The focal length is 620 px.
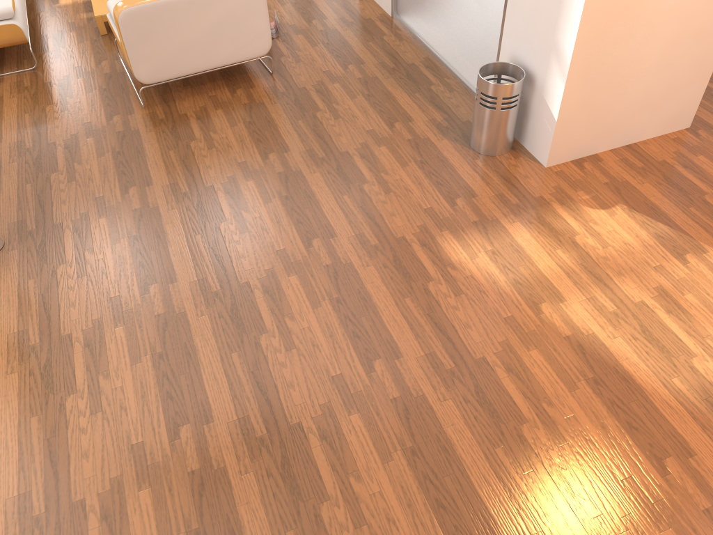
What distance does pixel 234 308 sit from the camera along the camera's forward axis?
278cm

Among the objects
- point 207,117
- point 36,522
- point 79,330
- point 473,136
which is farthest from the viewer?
point 207,117

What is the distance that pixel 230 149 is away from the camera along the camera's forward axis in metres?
3.65

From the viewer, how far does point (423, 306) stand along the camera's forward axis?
2.76 metres

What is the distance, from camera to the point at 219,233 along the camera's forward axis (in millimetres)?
3140

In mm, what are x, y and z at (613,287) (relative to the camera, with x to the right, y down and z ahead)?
(1170, 90, 2808)

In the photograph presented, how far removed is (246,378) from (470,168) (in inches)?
69.0

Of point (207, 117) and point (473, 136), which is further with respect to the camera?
point (207, 117)

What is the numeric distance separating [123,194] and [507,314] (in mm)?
2138

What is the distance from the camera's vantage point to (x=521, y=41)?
10.9 ft

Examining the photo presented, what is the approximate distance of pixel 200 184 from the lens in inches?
135

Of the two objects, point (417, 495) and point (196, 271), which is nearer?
point (417, 495)

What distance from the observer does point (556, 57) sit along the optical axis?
10.1 feet

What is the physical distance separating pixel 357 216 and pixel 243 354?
992 millimetres

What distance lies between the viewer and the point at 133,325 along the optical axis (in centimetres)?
273

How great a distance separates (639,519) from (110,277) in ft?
7.97

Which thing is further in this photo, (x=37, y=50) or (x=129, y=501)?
(x=37, y=50)

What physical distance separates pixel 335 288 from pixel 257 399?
2.16ft

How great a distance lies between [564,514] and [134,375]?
1.72 meters

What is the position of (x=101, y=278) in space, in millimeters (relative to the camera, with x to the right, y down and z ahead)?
(-1214, 51, 2939)

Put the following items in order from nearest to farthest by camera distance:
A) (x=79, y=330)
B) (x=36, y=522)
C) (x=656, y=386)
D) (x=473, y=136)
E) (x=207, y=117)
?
1. (x=36, y=522)
2. (x=656, y=386)
3. (x=79, y=330)
4. (x=473, y=136)
5. (x=207, y=117)

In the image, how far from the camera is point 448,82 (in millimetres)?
4128

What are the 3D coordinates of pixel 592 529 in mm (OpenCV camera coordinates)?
(787, 873, 2057)
